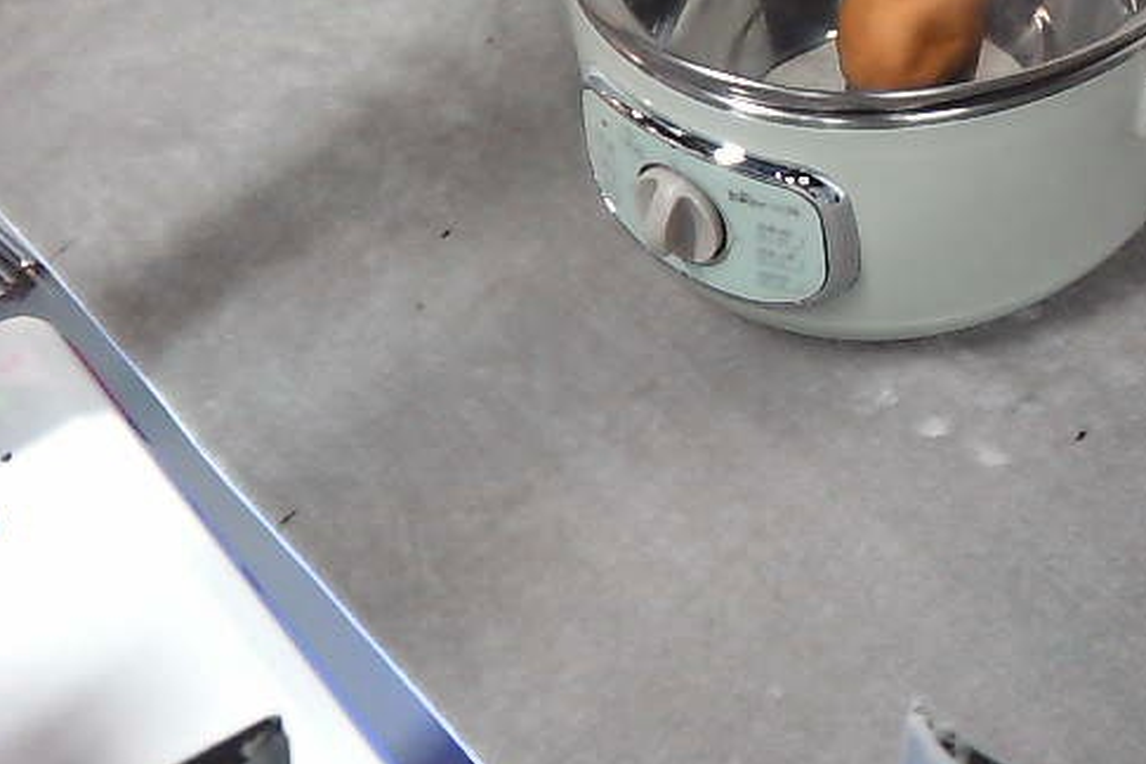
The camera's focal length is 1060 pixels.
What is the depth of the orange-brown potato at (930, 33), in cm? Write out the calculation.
True size ≈ 5.3 cm
Edges: (838, 33), (982, 33)
Size in the image = 982 − 838 = 144 px
Depth = focal length × true size / size in the image = 1060 × 5.3 / 144 = 39.0 cm
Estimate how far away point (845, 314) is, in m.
0.408
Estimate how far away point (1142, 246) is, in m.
0.438
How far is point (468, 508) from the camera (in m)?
0.452
